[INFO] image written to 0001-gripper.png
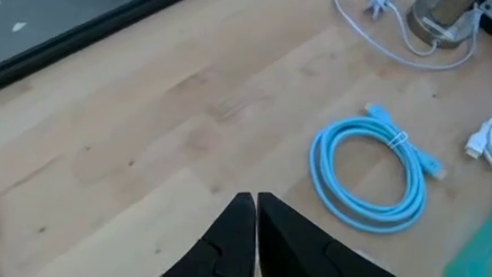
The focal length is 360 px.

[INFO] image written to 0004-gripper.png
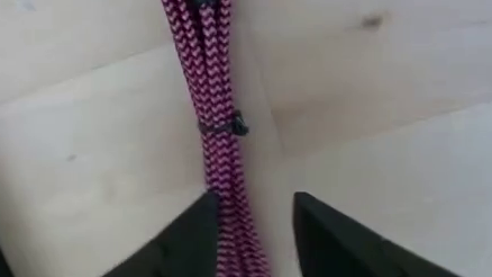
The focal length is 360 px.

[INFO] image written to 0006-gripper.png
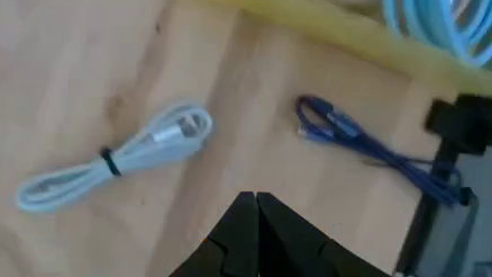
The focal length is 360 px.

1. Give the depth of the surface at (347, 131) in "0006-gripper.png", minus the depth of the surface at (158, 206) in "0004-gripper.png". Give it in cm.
13.8 centimetres
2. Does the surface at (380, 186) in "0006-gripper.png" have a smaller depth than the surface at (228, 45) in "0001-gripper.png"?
yes
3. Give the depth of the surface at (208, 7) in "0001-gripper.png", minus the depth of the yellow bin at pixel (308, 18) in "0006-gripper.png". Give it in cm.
30.8 centimetres
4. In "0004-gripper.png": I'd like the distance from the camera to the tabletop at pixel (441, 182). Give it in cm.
11.2 centimetres
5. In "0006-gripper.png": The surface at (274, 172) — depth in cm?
24.8 centimetres
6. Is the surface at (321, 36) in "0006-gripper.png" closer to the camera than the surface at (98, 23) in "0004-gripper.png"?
no
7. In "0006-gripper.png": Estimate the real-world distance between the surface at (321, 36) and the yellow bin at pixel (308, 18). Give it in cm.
3.0 centimetres
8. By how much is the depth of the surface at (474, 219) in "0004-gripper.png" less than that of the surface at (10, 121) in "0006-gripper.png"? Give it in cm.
8.3 centimetres
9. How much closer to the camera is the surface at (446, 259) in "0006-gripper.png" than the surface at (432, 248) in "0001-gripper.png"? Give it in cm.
13.0 centimetres
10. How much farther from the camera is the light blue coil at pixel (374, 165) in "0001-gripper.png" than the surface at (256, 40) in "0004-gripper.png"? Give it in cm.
35.7 centimetres
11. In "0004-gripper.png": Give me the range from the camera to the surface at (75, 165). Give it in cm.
11.5 centimetres
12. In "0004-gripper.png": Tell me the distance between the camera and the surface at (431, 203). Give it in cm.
11.4 centimetres
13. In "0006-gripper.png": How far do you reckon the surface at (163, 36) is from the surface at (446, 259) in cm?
27.2 centimetres
